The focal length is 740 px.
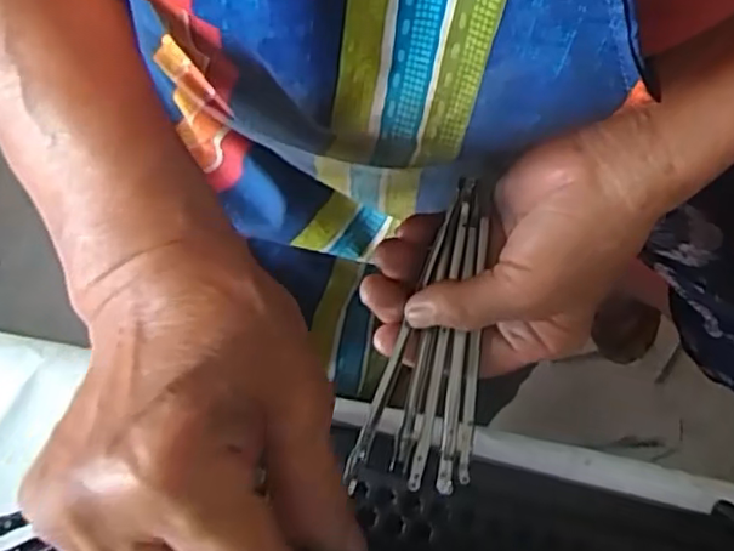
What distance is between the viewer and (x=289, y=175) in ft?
1.367

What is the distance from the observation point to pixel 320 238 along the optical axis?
0.422 m

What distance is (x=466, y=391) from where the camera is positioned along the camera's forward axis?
0.326 m

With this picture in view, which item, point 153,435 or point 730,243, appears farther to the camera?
point 730,243

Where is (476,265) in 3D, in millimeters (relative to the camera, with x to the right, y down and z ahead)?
(50, -5, 334)

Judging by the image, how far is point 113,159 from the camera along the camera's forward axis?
0.262 m

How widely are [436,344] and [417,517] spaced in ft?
0.227

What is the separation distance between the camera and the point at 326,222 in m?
0.421

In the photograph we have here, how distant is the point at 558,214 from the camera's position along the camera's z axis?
0.285 meters

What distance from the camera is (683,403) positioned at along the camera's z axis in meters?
0.880

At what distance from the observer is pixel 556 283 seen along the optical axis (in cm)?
28.3

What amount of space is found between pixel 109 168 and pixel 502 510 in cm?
20.5

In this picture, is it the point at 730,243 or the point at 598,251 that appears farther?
the point at 730,243

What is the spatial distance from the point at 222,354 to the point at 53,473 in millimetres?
49

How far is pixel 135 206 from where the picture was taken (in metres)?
0.258

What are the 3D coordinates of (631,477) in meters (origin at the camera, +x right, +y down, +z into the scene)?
(0.141, 0.106, 0.394)

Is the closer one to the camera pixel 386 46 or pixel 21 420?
pixel 386 46

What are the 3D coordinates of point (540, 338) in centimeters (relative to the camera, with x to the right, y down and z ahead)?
(7.5, 2.6, 31.8)

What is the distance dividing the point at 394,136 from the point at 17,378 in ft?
0.947

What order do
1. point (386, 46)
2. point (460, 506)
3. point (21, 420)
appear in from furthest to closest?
point (21, 420)
point (460, 506)
point (386, 46)

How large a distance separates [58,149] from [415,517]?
0.195m

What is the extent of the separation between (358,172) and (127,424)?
0.618 ft

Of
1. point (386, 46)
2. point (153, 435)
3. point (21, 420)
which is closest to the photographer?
point (153, 435)
